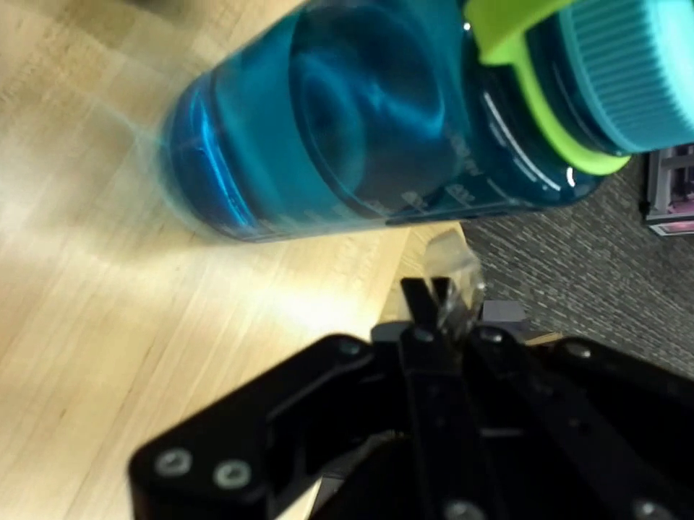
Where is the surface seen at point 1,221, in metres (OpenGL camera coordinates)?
(-0.138, 0.016, -0.210)

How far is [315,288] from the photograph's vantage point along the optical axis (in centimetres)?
31.4

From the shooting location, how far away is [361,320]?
338mm

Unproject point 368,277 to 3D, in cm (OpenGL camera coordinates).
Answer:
(1.4, -1.1, -34.3)

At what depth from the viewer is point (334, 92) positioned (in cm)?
15.9

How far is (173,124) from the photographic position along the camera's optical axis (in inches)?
9.61

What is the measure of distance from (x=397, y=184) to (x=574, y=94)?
0.176 ft

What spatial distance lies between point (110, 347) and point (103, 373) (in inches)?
0.47

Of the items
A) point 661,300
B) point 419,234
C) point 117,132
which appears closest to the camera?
point 117,132

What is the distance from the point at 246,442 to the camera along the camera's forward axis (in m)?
0.090

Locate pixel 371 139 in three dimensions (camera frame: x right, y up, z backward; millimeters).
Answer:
(7, 35, -154)

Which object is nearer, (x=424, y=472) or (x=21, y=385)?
(x=424, y=472)

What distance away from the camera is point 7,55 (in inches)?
8.41

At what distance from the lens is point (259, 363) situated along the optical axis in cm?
28.6

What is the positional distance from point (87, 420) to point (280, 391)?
6.52 inches

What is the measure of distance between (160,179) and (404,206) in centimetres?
14.0

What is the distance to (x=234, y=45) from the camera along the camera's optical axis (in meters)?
0.283

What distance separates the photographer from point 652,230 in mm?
2719

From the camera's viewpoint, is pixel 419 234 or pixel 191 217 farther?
pixel 419 234

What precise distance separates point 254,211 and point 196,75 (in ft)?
0.317

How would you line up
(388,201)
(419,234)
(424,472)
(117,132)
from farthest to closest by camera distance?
(419,234), (117,132), (388,201), (424,472)

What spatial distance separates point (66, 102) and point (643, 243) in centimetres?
287.2

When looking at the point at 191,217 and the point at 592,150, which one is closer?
the point at 592,150
